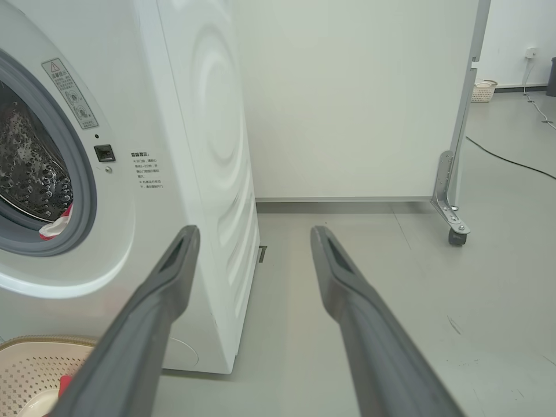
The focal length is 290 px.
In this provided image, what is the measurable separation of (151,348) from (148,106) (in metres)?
0.277

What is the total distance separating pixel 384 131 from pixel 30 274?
3.032ft

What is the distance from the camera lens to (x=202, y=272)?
1.288 feet

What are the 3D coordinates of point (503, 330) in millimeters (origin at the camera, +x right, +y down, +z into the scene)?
(466, 254, 627)

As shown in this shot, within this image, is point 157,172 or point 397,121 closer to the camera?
point 157,172

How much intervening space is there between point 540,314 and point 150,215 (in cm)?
82.1

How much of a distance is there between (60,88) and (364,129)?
2.554 ft

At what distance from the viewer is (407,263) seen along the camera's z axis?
2.703 feet

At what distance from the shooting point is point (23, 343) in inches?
17.96

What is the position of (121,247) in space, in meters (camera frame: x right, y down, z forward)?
(-0.227, 0.057, 0.391)

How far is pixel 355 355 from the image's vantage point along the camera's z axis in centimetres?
7.1

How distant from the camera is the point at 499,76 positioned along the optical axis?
2548 mm

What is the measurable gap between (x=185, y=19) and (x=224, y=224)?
308 millimetres

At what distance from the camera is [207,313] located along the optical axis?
1.432ft

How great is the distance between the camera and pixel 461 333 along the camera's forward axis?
627 millimetres

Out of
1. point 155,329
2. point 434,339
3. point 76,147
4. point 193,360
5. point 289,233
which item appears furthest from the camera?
point 289,233

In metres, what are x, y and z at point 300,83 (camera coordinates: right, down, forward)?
(0.065, -0.355, 0.816)

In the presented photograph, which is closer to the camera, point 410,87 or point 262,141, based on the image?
point 410,87

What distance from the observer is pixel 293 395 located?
20.49 inches

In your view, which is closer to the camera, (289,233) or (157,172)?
(157,172)

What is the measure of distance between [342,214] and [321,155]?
0.812 ft

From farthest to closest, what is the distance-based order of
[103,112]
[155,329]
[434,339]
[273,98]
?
[273,98]
[434,339]
[103,112]
[155,329]

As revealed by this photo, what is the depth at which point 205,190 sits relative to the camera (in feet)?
1.332
